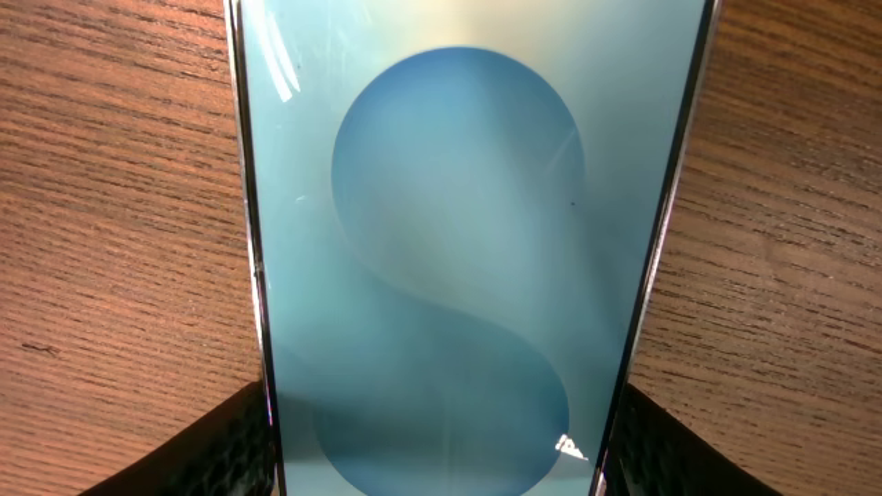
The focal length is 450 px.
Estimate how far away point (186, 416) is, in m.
0.098
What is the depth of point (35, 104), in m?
0.074
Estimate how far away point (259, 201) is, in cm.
7.3
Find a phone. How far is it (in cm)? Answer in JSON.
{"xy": [463, 126], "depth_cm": 6.7}
